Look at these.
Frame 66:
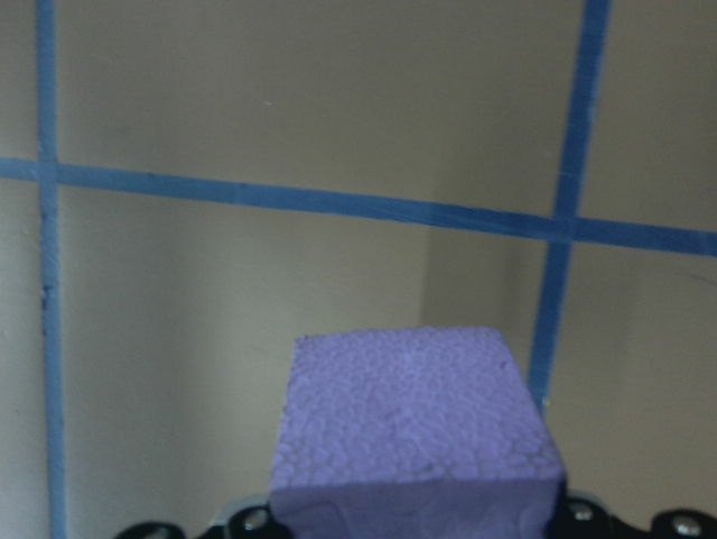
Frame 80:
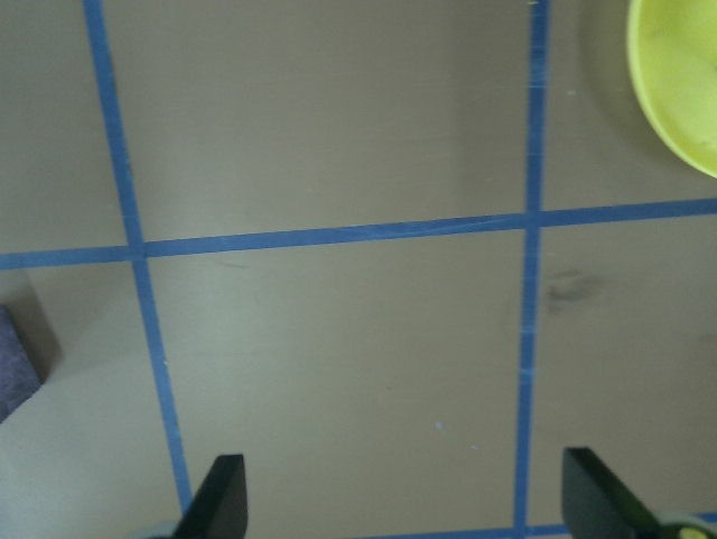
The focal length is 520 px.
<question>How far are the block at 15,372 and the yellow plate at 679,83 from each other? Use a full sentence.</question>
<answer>In the real scene, the block at 15,372 and the yellow plate at 679,83 are separated by 0.436 metres, point to point.</answer>
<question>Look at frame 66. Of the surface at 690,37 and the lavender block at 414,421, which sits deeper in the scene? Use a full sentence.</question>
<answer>In terms of distance to the camera, between the surface at 690,37 and the lavender block at 414,421 the larger belongs to the surface at 690,37.</answer>
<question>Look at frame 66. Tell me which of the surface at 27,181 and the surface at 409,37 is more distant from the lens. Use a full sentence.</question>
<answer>Of the surface at 27,181 and the surface at 409,37, the camera is farther from the surface at 27,181.</answer>
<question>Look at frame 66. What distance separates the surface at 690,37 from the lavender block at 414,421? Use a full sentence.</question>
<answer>The straight-line distance between the surface at 690,37 and the lavender block at 414,421 is 0.177 metres.</answer>
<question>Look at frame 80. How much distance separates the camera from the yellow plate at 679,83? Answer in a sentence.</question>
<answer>The camera's distance to the yellow plate at 679,83 comes out to 0.290 metres.</answer>
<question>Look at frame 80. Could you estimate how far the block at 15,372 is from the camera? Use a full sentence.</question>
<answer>Relative to the camera, the block at 15,372 sits at a depth of 0.329 metres.</answer>
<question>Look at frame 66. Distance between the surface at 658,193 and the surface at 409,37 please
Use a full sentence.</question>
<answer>Taking depth into account, the surface at 658,193 and the surface at 409,37 are 0.116 metres apart.</answer>
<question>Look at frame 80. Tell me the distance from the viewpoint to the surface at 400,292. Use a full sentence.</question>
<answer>The estimated depth of the surface at 400,292 from the camera is 0.333 metres.</answer>
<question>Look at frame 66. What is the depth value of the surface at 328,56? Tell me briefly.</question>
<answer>The surface at 328,56 is at a depth of 0.216 metres.</answer>
